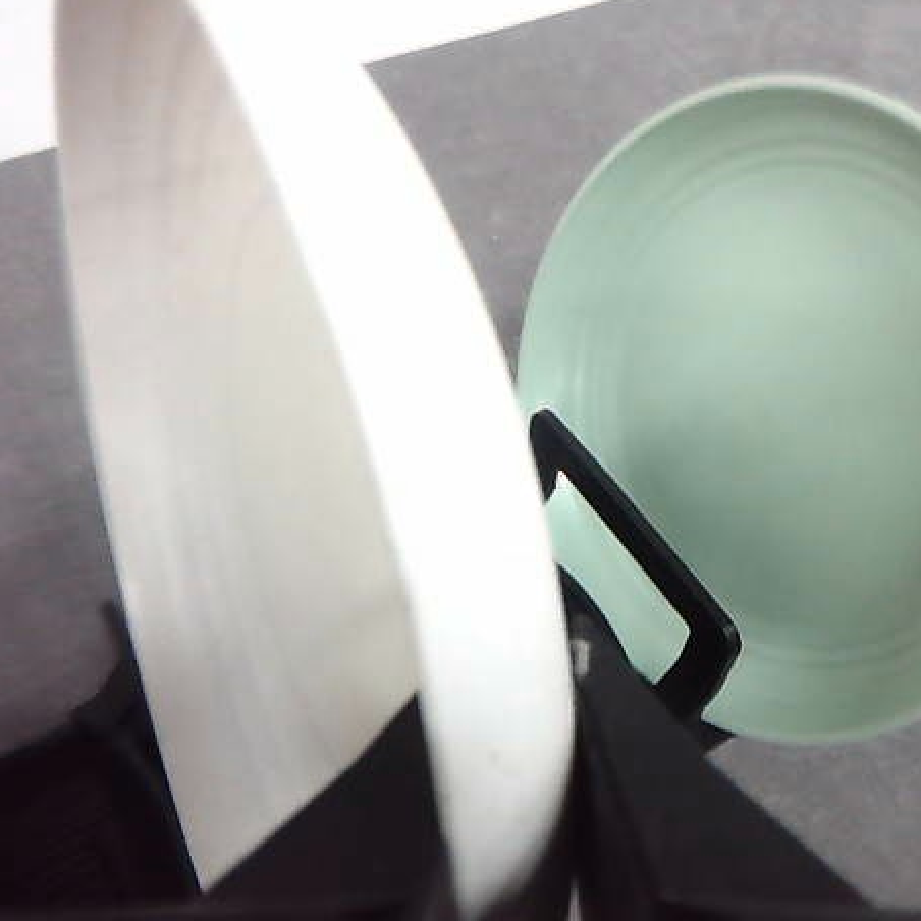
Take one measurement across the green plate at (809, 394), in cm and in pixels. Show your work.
Physical size ≈ 19.5 cm
Edges: (730, 84), (882, 731)
Size in the image = sqrt((882 - 730)^2 + (731 - 84)^2) = 665 px
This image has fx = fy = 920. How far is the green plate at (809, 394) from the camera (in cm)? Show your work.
Distance = focal length * physical size / size in the image = 920 * 19.5 / 665 = 27.0 cm
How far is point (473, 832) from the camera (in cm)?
7.8
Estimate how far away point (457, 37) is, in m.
0.650
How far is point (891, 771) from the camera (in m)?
0.329
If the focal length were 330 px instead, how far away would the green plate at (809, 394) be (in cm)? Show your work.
Distance = focal length * physical size / size in the image = 330 * 19.5 / 665 = 9.7 cm
